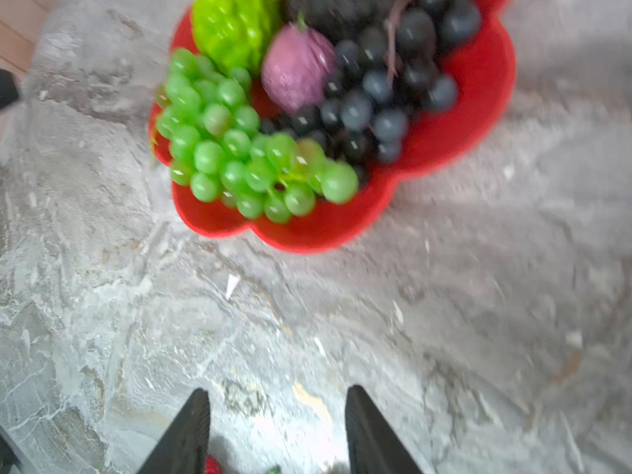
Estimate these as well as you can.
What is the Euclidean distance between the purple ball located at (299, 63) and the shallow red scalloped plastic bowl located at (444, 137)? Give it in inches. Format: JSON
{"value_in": 3.8}
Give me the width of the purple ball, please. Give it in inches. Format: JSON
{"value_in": 1.8}
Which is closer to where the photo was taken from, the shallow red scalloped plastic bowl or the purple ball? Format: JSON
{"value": "shallow red scalloped plastic bowl"}
